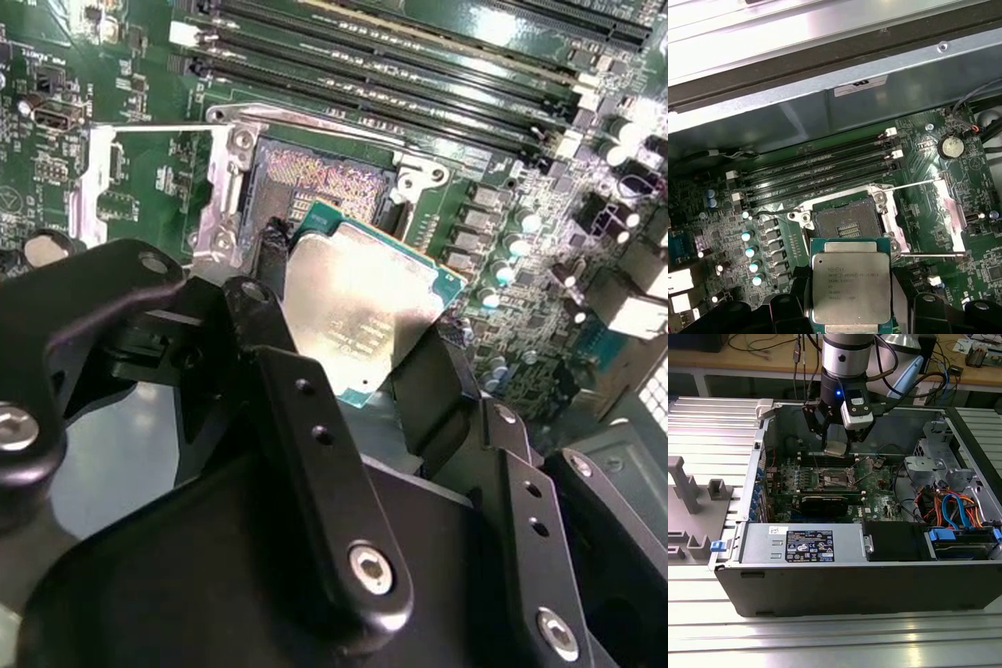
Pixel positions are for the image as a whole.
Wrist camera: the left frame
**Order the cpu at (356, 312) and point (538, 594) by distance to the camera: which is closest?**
Point (538, 594)

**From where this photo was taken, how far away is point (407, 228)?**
24.2 cm

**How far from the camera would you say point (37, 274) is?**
8.7 cm

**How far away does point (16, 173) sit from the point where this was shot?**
23.1 cm

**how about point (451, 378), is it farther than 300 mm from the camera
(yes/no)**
No

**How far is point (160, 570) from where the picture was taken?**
6.1 cm

